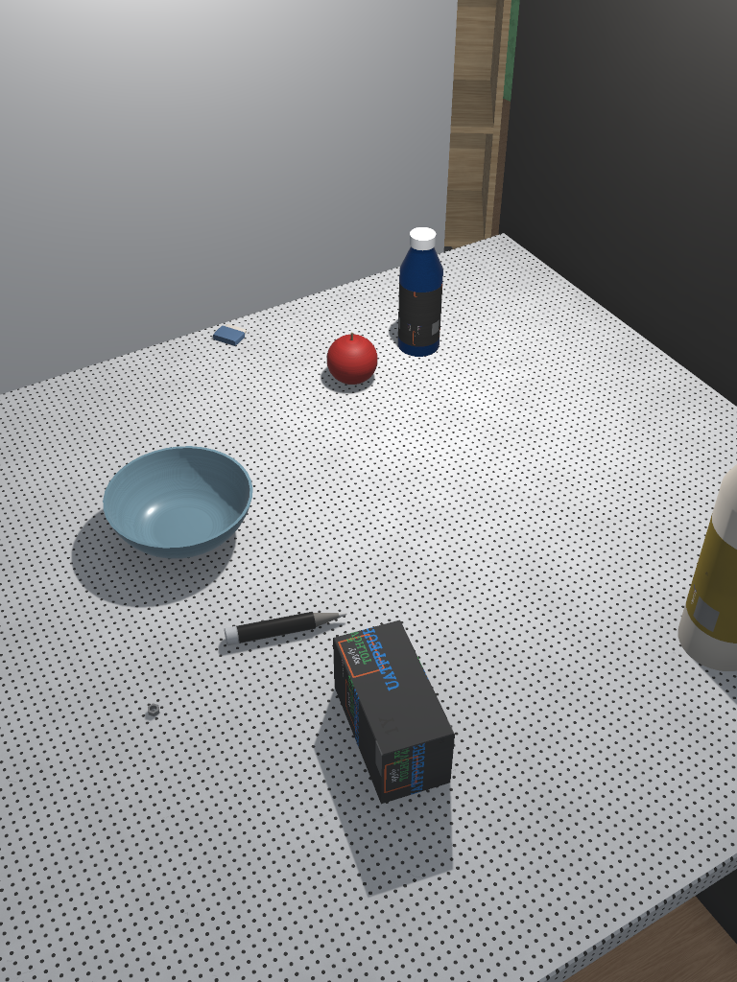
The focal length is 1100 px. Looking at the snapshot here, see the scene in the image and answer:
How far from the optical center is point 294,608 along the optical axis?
105.8 centimetres

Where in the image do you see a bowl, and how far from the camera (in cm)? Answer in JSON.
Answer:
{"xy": [178, 501], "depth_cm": 115.9}

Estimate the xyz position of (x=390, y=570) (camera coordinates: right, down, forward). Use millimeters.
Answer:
(21, 78, 1095)

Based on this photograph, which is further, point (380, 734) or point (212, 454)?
point (212, 454)

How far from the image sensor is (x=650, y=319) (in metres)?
1.36

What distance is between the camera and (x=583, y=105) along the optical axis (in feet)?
4.37

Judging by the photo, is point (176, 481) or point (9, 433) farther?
point (9, 433)

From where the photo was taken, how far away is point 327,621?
1036mm

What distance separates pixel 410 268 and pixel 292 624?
0.48 m

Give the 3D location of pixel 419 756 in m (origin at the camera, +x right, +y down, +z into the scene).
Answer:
(0.041, 0.210, 0.875)

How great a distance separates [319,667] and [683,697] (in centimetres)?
32.7

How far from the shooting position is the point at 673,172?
1241 millimetres

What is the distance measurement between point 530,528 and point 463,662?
190 mm

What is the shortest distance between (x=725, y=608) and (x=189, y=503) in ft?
1.78

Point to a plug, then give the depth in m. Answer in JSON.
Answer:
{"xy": [229, 335], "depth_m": 1.374}

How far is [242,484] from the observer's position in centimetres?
113.1

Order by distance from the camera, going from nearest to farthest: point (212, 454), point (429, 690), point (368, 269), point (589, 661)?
point (429, 690) → point (589, 661) → point (212, 454) → point (368, 269)

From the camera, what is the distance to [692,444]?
1.24 metres

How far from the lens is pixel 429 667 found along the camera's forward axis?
1.01 metres
